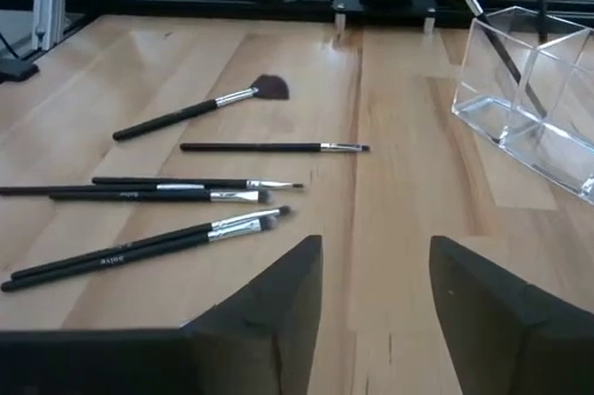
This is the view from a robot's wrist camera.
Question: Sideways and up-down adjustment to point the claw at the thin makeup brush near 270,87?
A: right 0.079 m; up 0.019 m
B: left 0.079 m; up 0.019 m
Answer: B

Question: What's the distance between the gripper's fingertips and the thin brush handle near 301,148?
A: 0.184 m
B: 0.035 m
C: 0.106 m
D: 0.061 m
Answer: A

